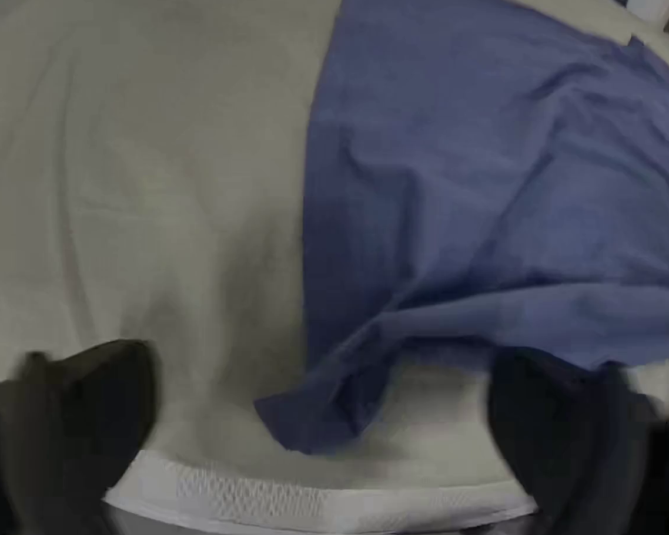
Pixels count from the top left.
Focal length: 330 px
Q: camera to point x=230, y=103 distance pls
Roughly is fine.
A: 19 centimeters.
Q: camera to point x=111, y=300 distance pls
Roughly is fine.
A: 14 centimeters.
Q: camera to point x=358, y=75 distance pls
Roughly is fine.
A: 21 centimeters.
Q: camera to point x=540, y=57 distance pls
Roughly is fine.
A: 23 centimeters.
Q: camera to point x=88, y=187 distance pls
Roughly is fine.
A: 16 centimeters.
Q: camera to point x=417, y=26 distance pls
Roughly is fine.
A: 24 centimeters.
